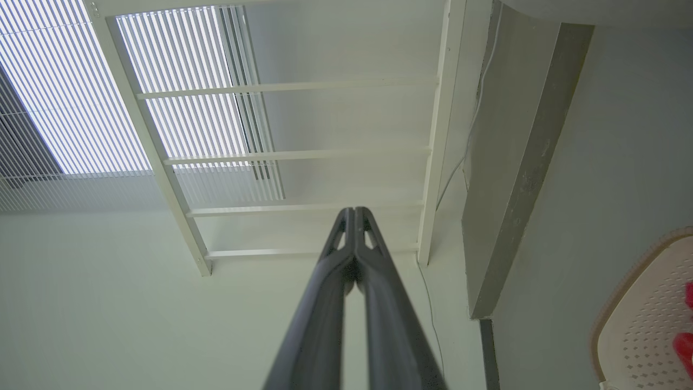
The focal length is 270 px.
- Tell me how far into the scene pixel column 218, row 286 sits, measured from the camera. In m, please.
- about 1.018m
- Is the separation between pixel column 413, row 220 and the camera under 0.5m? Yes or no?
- no
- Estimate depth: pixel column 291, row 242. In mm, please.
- about 1028mm
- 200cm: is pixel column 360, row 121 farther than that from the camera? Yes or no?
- no
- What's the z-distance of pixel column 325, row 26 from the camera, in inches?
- about 31.7in
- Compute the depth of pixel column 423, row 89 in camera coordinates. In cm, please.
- about 89.9cm
